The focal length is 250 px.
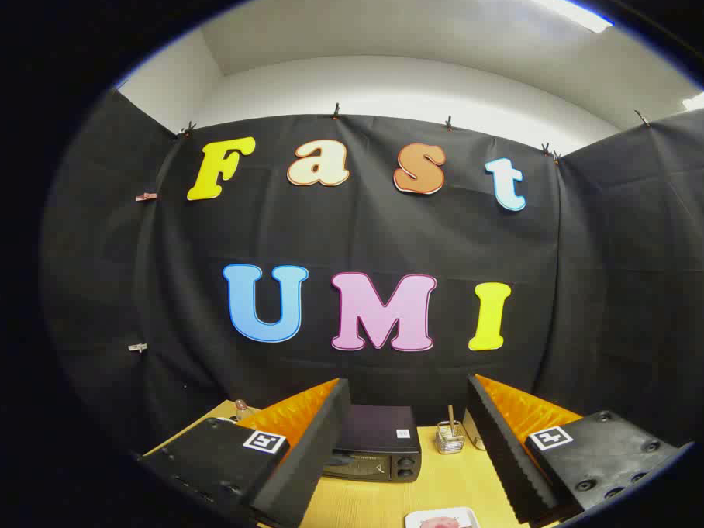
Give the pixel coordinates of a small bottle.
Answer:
(242,408)

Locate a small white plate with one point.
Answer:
[443, 522]

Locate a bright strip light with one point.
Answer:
(551, 3)

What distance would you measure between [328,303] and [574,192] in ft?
4.01

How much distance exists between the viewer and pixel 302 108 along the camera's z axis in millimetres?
915

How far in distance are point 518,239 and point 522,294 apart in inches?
9.83

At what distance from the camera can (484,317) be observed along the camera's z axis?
0.79 metres

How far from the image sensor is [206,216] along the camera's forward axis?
0.86 m

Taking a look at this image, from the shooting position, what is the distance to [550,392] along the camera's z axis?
69.8 centimetres

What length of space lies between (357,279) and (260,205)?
1.538ft

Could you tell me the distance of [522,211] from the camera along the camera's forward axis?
0.82 metres

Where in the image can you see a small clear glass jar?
[450, 439]

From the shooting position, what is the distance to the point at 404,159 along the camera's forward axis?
848mm

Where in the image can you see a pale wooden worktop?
[373, 507]

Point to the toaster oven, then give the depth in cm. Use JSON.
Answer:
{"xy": [377, 443], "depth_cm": 47.3}

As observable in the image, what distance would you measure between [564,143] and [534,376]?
4.810 feet

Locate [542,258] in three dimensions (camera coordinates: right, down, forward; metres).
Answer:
(0.761, -0.028, 0.798)

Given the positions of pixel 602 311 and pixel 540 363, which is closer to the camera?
pixel 602 311

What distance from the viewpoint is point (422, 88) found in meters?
0.92

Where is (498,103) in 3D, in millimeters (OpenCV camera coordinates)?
(710, -1025, 897)

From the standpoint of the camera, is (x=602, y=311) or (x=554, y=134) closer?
(x=602, y=311)

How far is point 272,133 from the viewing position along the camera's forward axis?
87.2 centimetres
